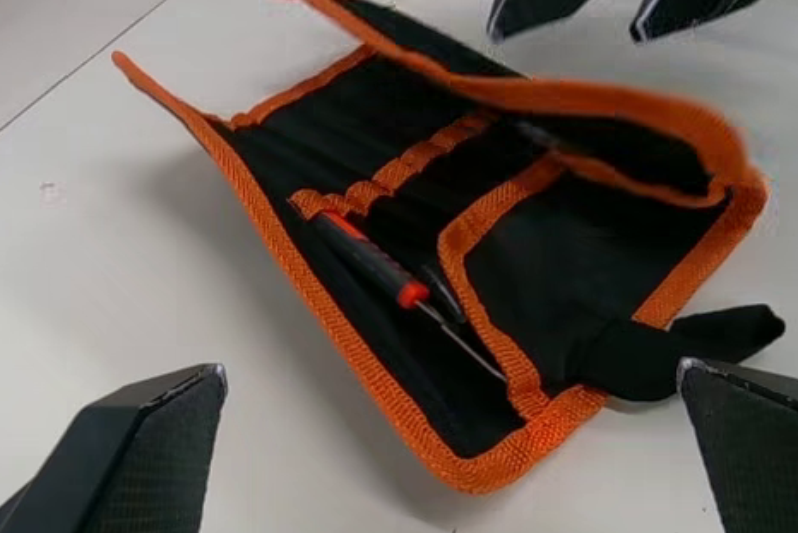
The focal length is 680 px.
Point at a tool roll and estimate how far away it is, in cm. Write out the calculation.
Position in the image: (495, 233)
Opposite edges: (308, 302), (592, 84)
Apparent size = √((592 - 308)² + (302 - 84)²) = 358 px
Actual size ≈ 10.5 cm
Depth = focal length × actual size / apparent size = 680 × 10.5 / 358 = 19.9 cm
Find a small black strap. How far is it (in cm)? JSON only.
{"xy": [632, 357], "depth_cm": 18.1}
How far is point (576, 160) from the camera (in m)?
0.227
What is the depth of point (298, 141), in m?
0.247
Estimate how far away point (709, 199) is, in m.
0.209
